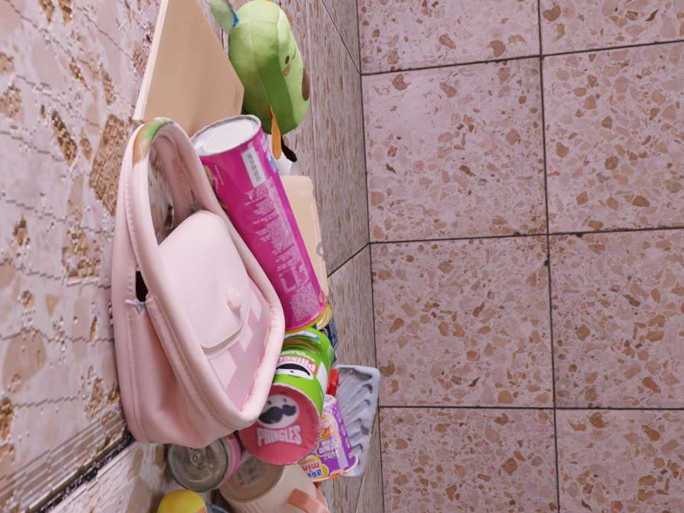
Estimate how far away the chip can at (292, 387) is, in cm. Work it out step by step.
Opposite edges: (325, 335), (263, 462)
True size parallel to the image plane ~ 14.0 cm
Apparent size = sqrt((325 - 263)**2 + (462 - 335)**2) = 141 px
Focal length ~ 690 px
Distance = focal length * true size / apparent size = 690 * 14.0 / 141 = 68.5 cm
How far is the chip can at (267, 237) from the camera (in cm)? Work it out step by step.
Opposite edges: (222, 120), (318, 328)
True size parallel to the image plane ~ 21.8 cm
Apparent size = sqrt((318 - 222)**2 + (328 - 120)**2) = 229 px
Distance = focal length * true size / apparent size = 690 * 21.8 / 229 = 65.7 cm
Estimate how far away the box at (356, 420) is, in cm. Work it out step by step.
Opposite edges: (358, 365), (354, 477)
True size parallel to the image plane ~ 17.8 cm
Apparent size = sqrt((358 - 354)**2 + (477 - 365)**2) = 112 px
Distance = focal length * true size / apparent size = 690 * 17.8 / 112 = 109.7 cm
